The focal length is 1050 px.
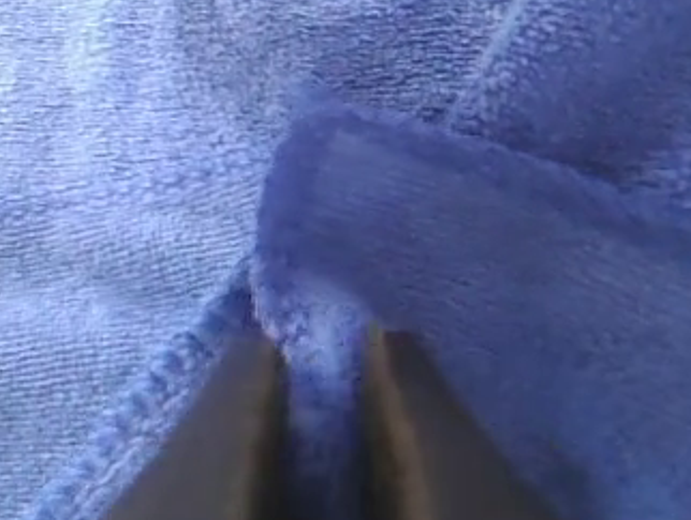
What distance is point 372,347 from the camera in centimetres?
11.3

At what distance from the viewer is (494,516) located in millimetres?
83

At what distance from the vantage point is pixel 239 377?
0.344ft

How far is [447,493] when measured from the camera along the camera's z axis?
8.6 cm

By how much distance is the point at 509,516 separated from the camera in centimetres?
8.3

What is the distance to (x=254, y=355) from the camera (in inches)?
4.28

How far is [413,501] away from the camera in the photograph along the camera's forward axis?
86 mm

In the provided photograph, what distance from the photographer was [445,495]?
8.5cm

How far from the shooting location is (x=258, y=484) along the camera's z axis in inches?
3.42
